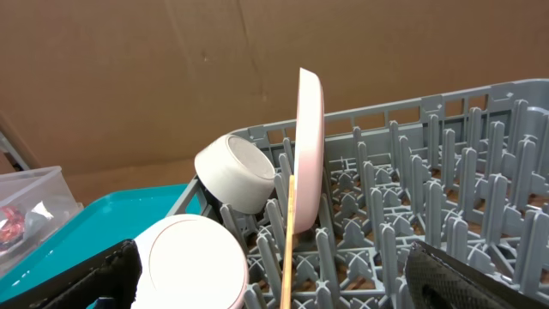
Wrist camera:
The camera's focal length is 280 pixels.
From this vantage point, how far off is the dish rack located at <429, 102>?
0.420 meters

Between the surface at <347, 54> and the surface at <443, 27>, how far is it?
0.166 meters

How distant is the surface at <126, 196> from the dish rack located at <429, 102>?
0.587 meters

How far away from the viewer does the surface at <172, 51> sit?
0.593 meters

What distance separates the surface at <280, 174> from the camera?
0.334 meters

